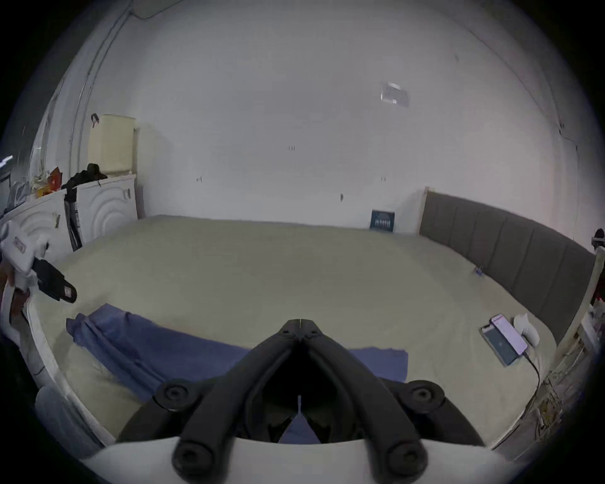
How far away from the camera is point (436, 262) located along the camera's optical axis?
0.623 m

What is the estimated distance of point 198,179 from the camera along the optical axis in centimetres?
107.0

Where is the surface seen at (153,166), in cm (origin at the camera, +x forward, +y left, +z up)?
(101.6, 119.5, 60.5)

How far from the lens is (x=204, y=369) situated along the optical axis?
202 mm

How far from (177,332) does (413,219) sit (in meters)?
1.421

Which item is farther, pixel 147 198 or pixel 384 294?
pixel 147 198

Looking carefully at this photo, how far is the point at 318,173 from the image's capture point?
1069 mm

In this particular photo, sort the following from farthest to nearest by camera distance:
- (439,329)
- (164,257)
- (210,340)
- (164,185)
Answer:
(164,185) > (164,257) > (439,329) > (210,340)

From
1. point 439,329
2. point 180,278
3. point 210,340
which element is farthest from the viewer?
point 180,278

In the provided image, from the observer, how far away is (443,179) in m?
1.039

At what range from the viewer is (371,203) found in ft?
3.691

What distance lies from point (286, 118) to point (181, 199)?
37.10 inches

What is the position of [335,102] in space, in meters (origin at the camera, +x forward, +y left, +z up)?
(0.899, -0.209, 0.888)

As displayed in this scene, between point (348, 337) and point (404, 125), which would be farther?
point (404, 125)

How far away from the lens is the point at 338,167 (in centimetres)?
105.3

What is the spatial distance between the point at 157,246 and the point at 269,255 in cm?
50.0

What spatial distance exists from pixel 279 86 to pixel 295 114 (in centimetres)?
24.2

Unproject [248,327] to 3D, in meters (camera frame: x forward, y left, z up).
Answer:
(0.311, 0.104, -0.164)

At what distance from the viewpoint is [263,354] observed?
0.231 ft

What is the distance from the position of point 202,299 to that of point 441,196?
1256mm

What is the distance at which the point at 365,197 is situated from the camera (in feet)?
3.657

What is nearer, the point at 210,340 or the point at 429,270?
the point at 210,340

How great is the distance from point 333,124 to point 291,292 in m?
1.033
